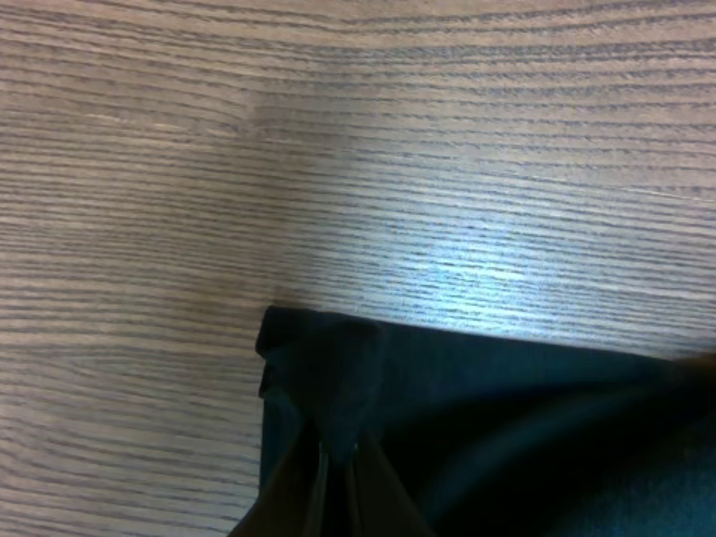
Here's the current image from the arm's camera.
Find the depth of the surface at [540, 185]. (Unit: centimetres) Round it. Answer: 18 centimetres
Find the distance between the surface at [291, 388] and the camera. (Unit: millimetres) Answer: 174 millimetres
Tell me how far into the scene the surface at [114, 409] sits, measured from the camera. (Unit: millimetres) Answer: 177 millimetres
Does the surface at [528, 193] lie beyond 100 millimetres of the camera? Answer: Yes
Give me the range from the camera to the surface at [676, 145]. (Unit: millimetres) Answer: 186 millimetres
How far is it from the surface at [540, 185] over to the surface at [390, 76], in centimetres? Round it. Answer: 7 centimetres
